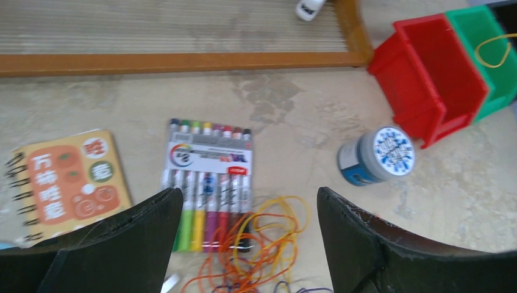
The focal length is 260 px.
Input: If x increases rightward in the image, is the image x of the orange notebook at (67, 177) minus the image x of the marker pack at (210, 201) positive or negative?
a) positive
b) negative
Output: b
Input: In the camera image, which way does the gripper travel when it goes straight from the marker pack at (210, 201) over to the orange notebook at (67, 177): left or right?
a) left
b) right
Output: a
